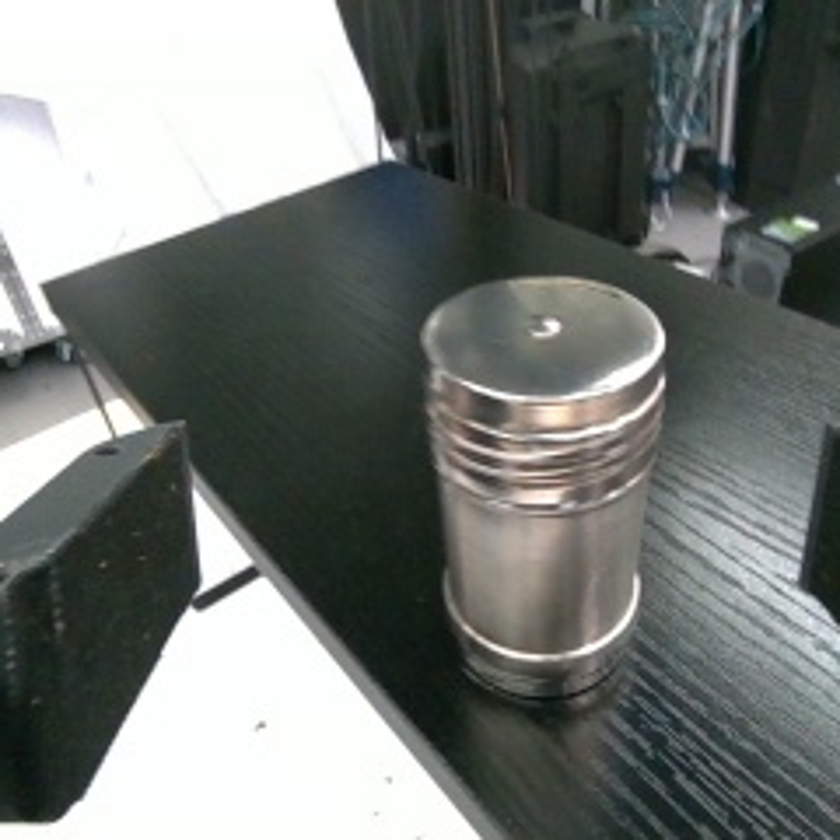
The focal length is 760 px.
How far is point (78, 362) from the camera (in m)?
1.98
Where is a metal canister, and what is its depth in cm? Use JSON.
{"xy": [540, 344], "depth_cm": 12.5}
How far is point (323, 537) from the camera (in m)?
0.20
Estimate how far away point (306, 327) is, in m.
0.29
